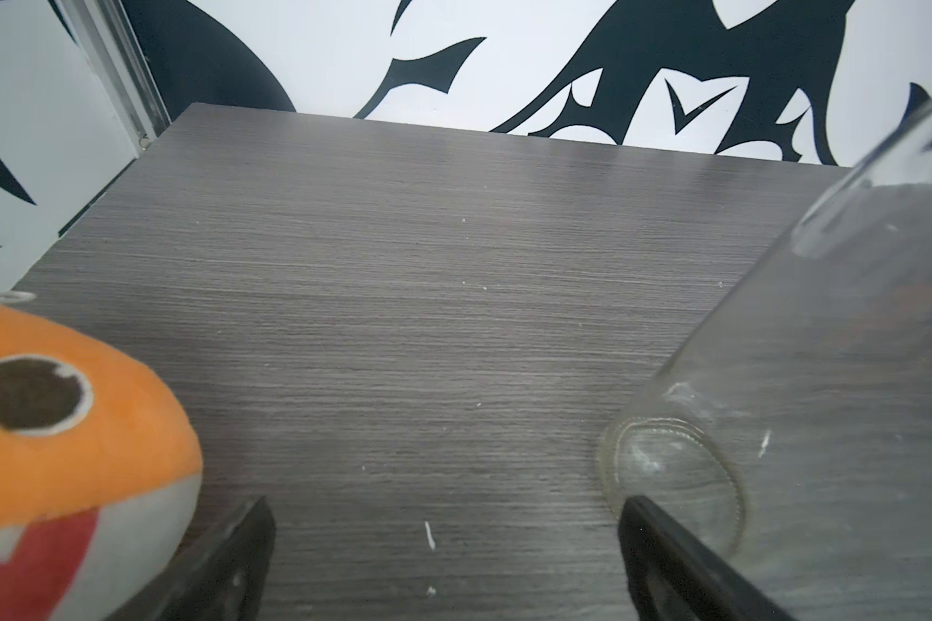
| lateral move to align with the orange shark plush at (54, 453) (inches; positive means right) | -4 |
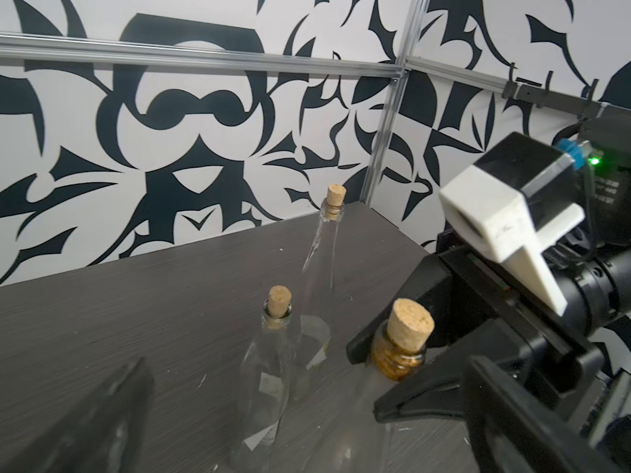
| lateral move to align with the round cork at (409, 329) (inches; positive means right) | 2 |
